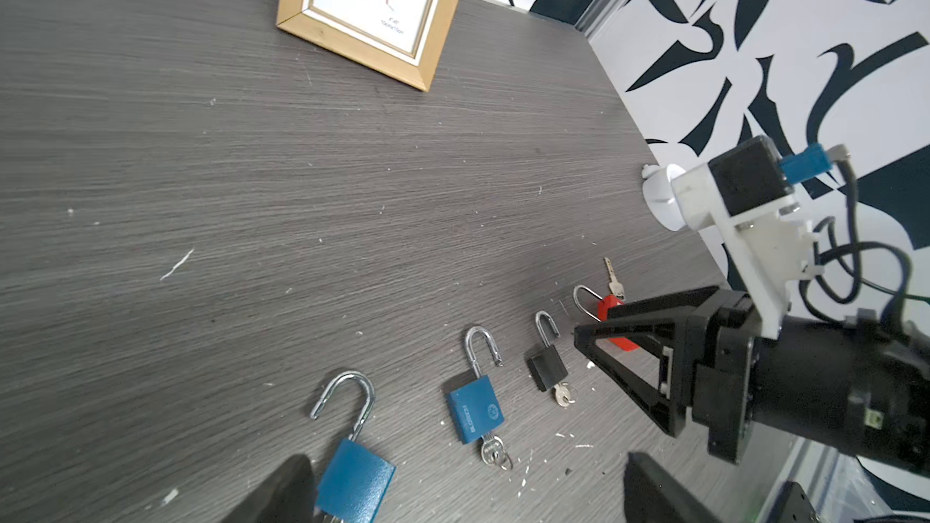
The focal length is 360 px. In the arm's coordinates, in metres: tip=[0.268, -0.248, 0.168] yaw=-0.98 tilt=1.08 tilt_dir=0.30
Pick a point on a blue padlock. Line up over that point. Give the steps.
Blue padlock: at (475, 407)
Going straight down, the gripper lands at: (339, 493)
Offset right in the picture ≈ 0.087 m
Offset up in the picture ≈ 0.050 m
Picture right, in the arm's axes = (cos(yaw), sin(yaw)) = (cos(-0.98), sin(-0.98)) = (0.557, -0.830)
Picture up, in the arm's axes = (-sin(yaw), cos(yaw)) = (0.830, 0.557)
Move = offset right × picture right + offset up × picture up = 0.087 × (0.557, -0.830) + 0.050 × (0.830, 0.557) = (0.090, -0.044) m
Goal = tip + move = (0.268, -0.248) + (0.090, -0.044) = (0.358, -0.292) m
Distance to move = √(0.090² + (-0.044)²) = 0.100 m
Already lined up (within 0.02 m)? 0.100 ≥ 0.02, so no
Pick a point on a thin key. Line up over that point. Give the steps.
Thin key: at (614, 283)
Going straight down, the gripper lands at: (339, 493)
Offset right in the picture ≈ 0.283 m
Offset up in the picture ≈ 0.199 m
Picture right, in the arm's axes = (cos(yaw), sin(yaw)) = (cos(-0.98), sin(-0.98)) = (0.557, -0.830)
Picture up, in the arm's axes = (-sin(yaw), cos(yaw)) = (0.830, 0.557)
Move = offset right × picture right + offset up × picture up = 0.283 × (0.557, -0.830) + 0.199 × (0.830, 0.557) = (0.323, -0.124) m
Goal = tip + move = (0.268, -0.248) + (0.323, -0.124) = (0.591, -0.372) m
Distance to move = √(0.323² + (-0.124)²) = 0.346 m
Already lined up (within 0.02 m)? 0.346 ≥ 0.02, so no
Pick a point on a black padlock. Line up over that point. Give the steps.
Black padlock: at (546, 367)
Going straight down, the gripper lands at: (339, 493)
Offset right in the picture ≈ 0.161 m
Offset up in the picture ≈ 0.089 m
Picture right, in the arm's axes = (cos(yaw), sin(yaw)) = (cos(-0.98), sin(-0.98)) = (0.557, -0.830)
Picture up, in the arm's axes = (-sin(yaw), cos(yaw)) = (0.830, 0.557)
Move = offset right × picture right + offset up × picture up = 0.161 × (0.557, -0.830) + 0.089 × (0.830, 0.557) = (0.164, -0.084) m
Goal = tip + move = (0.268, -0.248) + (0.164, -0.084) = (0.432, -0.332) m
Distance to move = √(0.164² + (-0.084)²) = 0.184 m
Already lined up (within 0.02 m)? 0.184 ≥ 0.02, so no
